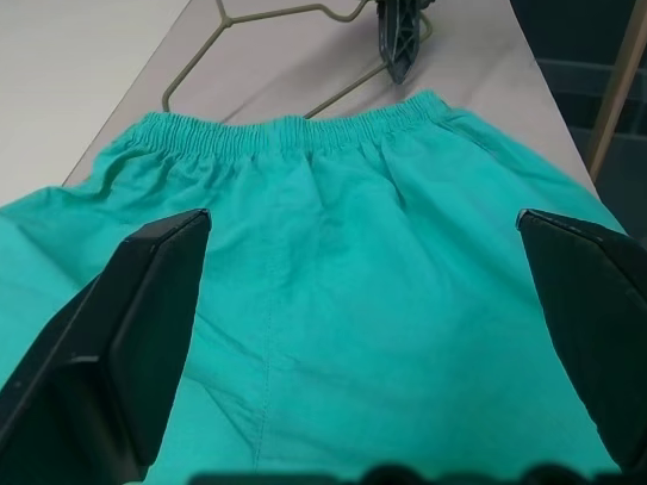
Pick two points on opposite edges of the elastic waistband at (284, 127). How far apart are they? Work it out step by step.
Physical size ~ 23.3 cm
Edge pixels: (118, 141), (449, 115)
Size in the image = sqrt((449 - 118)**2 + (141 - 115)**2) = 332 px
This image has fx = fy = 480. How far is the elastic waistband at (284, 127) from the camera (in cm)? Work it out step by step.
Depth = focal length * physical size / size in the image = 480 * 23.3 / 332 = 33.7 cm
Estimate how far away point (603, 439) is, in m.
0.075
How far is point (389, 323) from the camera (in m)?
0.234
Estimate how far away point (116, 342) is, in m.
0.062
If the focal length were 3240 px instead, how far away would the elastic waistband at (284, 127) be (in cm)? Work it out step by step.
Depth = focal length * physical size / size in the image = 3240 * 23.3 / 332 = 227.4 cm
